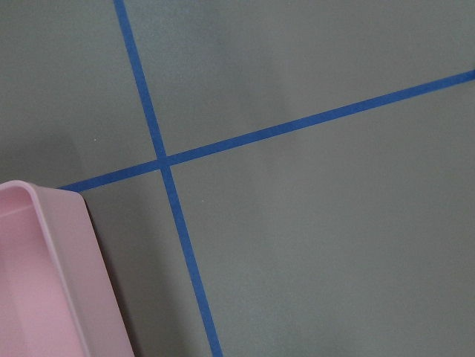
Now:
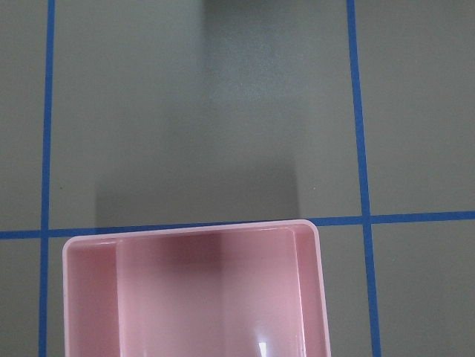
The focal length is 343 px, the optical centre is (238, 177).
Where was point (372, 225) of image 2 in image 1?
[172, 167]
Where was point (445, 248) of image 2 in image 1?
[258, 174]
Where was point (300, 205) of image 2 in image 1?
[80, 167]
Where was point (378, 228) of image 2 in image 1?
[178, 169]
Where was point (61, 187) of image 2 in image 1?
out of view
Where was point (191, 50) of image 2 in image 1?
out of view
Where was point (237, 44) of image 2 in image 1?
out of view
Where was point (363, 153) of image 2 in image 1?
[143, 85]
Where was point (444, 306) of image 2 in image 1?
[269, 239]
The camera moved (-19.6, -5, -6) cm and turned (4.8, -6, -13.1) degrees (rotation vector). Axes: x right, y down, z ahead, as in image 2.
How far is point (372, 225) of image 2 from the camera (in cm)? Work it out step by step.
Match in image 1: (172, 167)
Lens distortion: small
Without the rotation = (172, 167) rotated by (-4.8, 6, 13.1) degrees = (209, 185)
Parallax in x = 209 − 372 = -163 px
Pixels from centre = 209 − 238 = -29 px
Depth = (focal length × move right − pixels from centre × move ahead) ÷ parallax = (343 × (-19.6) − (-29) × (-6)) ÷ (-163) = (-6722.8 − 174) ÷ (-163) = -6896.8 ÷ (-163) = 42.3 cm
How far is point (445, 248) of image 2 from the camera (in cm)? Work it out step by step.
Match in image 1: (258, 174)
Lens distortion: small
Without the rotation = (258, 174) rotated by (-4.8, 6, 13.1) degrees = (291, 212)
Parallax in x = 291 − 445 = -154 px
Pixels from centre = 291 − 238 = 53 px
Depth = (focal length × move right − pixels from centre × move ahead) ÷ parallax = (343 × (-19.6) − 53 × (-6)) ÷ (-154) = (-6722.8 − (-318)) ÷ (-154) = -6404.8 ÷ (-154) = 41.6 cm
